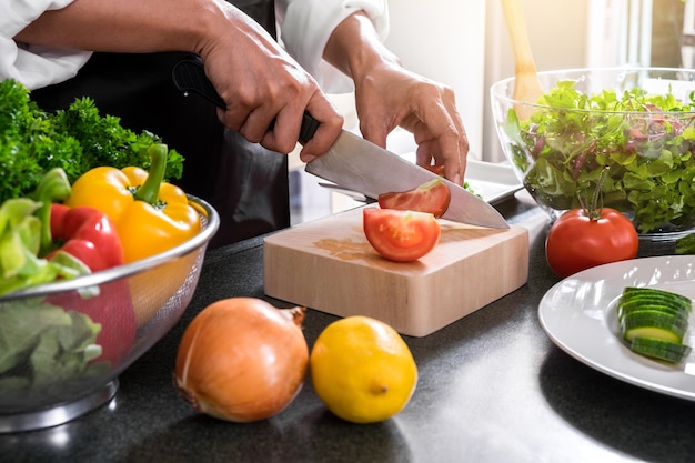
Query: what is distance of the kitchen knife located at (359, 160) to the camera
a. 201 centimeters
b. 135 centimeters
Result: b
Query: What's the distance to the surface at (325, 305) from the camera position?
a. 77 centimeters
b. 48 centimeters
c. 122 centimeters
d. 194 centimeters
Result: c
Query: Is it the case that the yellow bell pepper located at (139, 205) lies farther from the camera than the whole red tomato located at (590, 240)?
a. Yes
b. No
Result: b
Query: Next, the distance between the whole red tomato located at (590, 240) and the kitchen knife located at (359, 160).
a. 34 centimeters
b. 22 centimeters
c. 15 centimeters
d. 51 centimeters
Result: b
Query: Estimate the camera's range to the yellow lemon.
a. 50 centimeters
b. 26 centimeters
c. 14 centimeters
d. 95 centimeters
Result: d
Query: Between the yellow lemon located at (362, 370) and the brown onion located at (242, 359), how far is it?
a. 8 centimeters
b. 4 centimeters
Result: a
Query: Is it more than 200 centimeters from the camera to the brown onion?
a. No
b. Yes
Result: a
